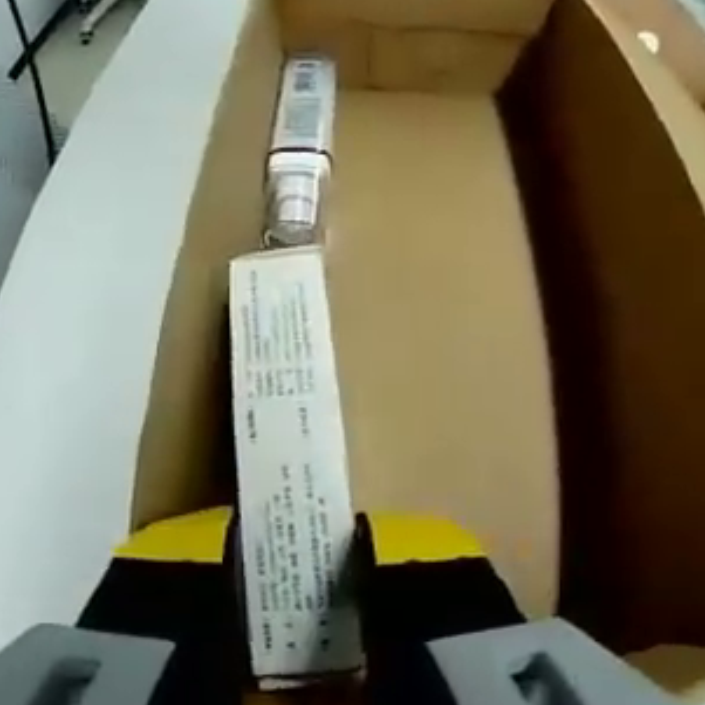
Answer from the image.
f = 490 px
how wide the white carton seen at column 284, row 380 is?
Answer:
2.5 centimeters
